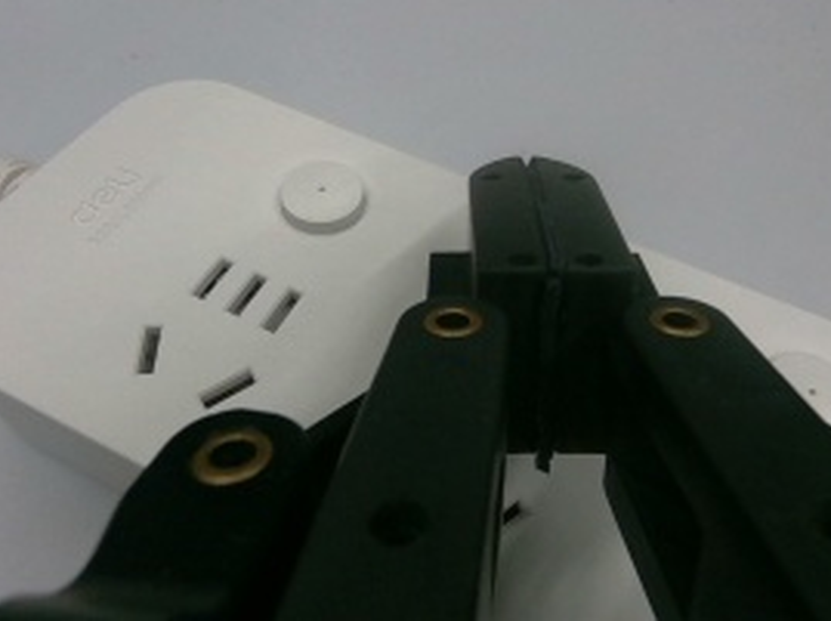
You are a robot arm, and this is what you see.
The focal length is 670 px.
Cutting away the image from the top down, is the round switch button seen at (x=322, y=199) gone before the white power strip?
yes

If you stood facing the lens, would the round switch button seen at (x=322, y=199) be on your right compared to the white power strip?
no

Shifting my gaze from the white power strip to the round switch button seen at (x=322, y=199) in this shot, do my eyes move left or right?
right

